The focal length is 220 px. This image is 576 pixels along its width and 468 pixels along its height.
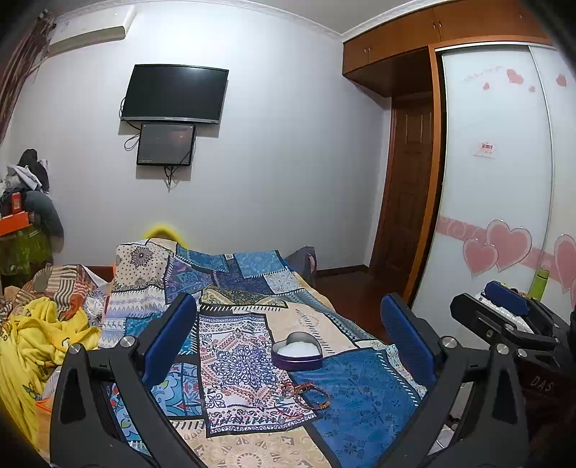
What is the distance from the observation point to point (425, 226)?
1116mm

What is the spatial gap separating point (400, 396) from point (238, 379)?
287 millimetres

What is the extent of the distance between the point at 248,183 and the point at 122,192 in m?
0.94

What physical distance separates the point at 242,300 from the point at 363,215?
6.305 feet

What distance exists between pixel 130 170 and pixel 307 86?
5.034ft

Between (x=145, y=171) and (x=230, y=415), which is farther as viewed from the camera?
(x=145, y=171)

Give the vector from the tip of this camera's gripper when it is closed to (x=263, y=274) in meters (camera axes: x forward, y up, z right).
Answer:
(0.792, -0.144, -0.105)

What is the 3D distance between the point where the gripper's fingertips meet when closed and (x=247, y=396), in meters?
0.26

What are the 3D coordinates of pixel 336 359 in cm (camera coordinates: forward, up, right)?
(37.9, -25.1, 9.4)

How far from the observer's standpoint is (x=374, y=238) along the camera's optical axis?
228.5cm

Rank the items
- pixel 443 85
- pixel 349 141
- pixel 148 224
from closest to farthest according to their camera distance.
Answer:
pixel 443 85, pixel 148 224, pixel 349 141

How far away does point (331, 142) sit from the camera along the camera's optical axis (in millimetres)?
1822

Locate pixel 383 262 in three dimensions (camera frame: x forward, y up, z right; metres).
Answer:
(2.155, -0.317, 0.998)

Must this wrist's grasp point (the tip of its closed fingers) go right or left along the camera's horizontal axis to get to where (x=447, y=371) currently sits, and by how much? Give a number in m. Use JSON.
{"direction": "right", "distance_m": 0.055}

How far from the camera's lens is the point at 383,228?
7.114 ft

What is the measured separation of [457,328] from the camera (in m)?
0.90

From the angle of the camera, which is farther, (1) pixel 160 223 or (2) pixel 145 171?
(1) pixel 160 223

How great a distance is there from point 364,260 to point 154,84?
258.9 cm

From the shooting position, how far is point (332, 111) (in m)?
1.74

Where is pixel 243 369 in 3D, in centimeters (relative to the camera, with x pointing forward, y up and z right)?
(33.6, -24.6, -8.0)

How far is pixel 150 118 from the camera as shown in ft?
3.62

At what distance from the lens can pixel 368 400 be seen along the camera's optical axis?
0.28 m

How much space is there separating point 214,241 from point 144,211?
0.57 metres

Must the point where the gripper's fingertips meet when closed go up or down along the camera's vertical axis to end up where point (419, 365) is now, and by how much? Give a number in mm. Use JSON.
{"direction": "down", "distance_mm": 20}

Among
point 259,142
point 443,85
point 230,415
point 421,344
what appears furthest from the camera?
point 259,142

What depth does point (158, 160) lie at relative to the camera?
3.983ft
